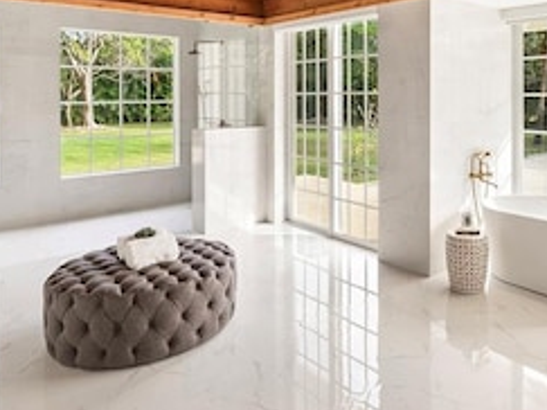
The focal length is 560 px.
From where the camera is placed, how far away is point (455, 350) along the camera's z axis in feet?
10.9

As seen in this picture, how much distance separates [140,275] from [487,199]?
2.73 meters

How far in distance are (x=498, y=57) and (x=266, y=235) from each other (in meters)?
3.01

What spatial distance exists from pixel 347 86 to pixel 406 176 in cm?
139

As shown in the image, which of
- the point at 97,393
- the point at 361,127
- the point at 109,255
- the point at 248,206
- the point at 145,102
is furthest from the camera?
the point at 145,102

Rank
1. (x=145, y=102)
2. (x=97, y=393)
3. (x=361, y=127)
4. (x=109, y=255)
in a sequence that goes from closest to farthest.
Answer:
(x=97, y=393), (x=109, y=255), (x=361, y=127), (x=145, y=102)

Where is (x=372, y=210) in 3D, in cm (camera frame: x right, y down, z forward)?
(100, 4, 550)

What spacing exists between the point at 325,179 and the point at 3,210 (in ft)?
11.7

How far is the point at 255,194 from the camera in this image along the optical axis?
663cm

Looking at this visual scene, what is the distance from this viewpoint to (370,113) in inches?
209

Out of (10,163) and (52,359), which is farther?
(10,163)

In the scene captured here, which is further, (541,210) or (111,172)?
(111,172)

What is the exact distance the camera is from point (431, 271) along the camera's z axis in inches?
179

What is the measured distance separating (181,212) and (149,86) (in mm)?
1740

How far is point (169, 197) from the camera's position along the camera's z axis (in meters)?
8.14

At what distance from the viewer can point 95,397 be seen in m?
3.28

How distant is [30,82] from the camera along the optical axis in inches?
273

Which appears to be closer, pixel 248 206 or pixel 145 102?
pixel 248 206

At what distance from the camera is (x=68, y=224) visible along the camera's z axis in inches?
287

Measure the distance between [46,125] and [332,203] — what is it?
3472 mm

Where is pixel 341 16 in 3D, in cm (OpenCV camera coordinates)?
(65, -181, 517)

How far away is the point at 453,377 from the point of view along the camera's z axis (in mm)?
3028

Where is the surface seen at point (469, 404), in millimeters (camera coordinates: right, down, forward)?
(971, 950, 2777)
